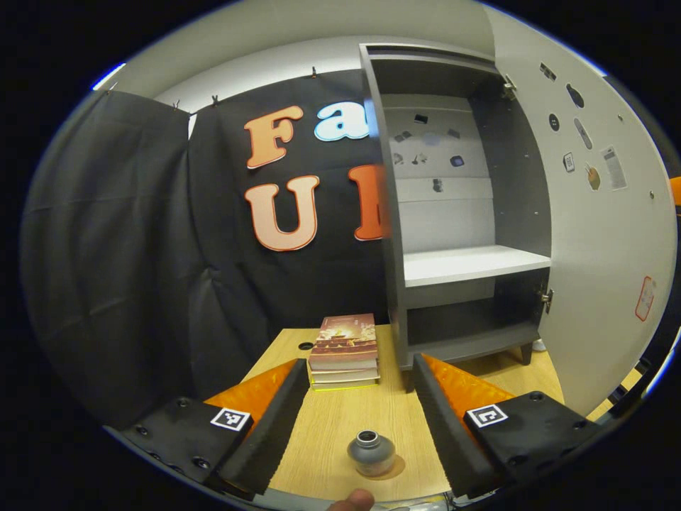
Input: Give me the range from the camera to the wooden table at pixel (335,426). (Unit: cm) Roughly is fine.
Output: 37
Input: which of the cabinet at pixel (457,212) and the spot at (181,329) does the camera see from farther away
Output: spot at (181,329)
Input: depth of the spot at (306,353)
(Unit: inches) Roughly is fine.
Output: 28
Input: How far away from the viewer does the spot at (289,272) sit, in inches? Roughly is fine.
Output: 36
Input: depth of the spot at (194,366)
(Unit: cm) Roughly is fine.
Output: 69
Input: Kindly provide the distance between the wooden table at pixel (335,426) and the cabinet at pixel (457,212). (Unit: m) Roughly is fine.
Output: 0.73
